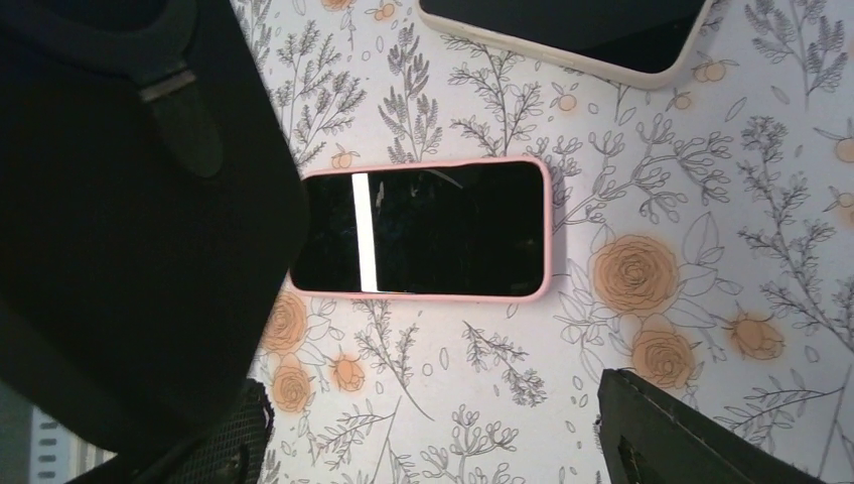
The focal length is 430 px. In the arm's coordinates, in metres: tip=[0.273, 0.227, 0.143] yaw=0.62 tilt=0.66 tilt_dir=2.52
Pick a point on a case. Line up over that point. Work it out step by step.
Case: pixel (130, 222)
Spot straight below the gripper: (504, 356)
Error right in the picture ~ -0.027 m
Error up in the picture ~ 0.029 m
Picture right, in the arm's axes = (cos(yaw), sin(yaw)) = (cos(0.62), sin(0.62)) = (0.814, 0.581)
Picture up, in the arm's axes = (-sin(yaw), cos(yaw)) = (-0.581, 0.814)
Move = error right * picture right + error up * picture up = -0.027 * (0.814, 0.581) + 0.029 * (-0.581, 0.814) = (-0.039, 0.008) m
New position = tip + move = (0.273, 0.227) + (-0.039, 0.008) = (0.234, 0.235) m
Length of the move = sqrt((-0.039)**2 + 0.008**2) = 0.040 m
Already lined up (within 0.02 m)? 0.040 >= 0.02, so no
